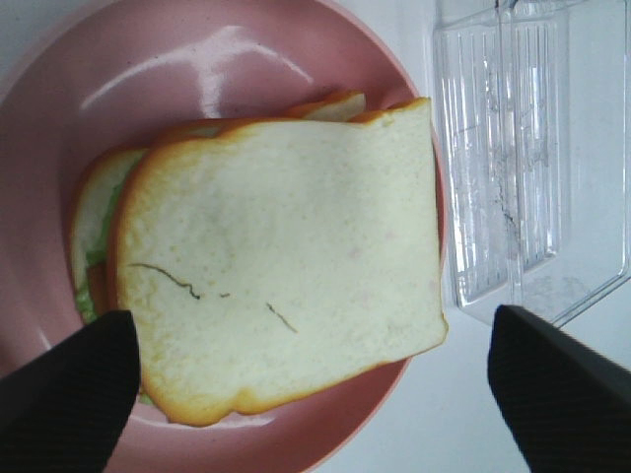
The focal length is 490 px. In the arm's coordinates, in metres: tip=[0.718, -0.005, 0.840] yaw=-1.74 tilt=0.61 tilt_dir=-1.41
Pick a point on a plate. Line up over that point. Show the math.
Plate: pixel (132, 68)
Where the gripper would land: (223, 283)
Offset right in the picture ≈ -0.015 m
Offset up in the picture ≈ 0.072 m
Picture right, in the arm's axes = (cos(yaw), sin(yaw)) = (cos(-1.74), sin(-1.74)) = (-0.168, -0.986)
Picture up, in the arm's axes = (-sin(yaw), cos(yaw)) = (0.986, -0.168)
Move = offset right × picture right + offset up × picture up = -0.015 × (-0.168, -0.986) + 0.072 × (0.986, -0.168) = (0.074, 0.003) m
New position = tip + move = (0.718, -0.005) + (0.074, 0.003) = (0.792, -0.002) m
Length of the move = √(0.074² + 0.003²) = 0.074 m
Lined up before moving (within 0.02 m)? 0.074 ≥ 0.02, so no
